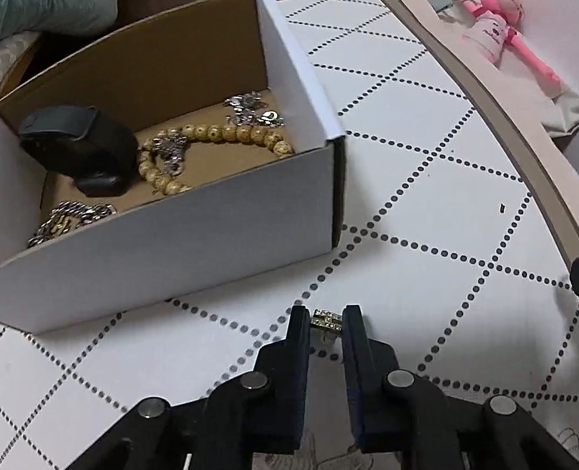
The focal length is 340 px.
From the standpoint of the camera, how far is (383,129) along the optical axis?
0.575 ft

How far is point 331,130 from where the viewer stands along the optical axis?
84 millimetres

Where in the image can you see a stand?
[76,147]

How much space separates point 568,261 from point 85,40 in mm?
1683

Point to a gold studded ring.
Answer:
(324,321)

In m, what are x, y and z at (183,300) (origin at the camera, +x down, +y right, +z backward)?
(0.029, -0.048, -0.144)

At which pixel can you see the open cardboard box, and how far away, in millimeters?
[147,234], 94 millimeters

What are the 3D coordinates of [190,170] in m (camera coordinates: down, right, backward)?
(-0.034, -0.054, -0.173)

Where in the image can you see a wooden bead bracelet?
[212,147]

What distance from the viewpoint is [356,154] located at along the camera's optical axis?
0.554 ft

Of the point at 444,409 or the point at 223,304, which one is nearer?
the point at 444,409

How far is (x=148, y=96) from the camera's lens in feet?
0.568

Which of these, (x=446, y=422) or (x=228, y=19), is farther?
(x=228, y=19)

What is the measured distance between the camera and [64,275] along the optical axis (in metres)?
0.099

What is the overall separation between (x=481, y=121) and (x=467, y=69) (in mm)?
58

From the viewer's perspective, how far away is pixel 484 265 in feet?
0.445

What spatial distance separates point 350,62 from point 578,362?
228mm

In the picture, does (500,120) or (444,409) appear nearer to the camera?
(444,409)

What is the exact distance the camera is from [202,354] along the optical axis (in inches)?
5.22

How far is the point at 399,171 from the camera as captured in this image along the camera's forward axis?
0.162 metres

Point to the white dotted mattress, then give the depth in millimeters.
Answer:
(429, 163), 162 millimeters

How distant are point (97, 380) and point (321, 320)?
11.1 cm
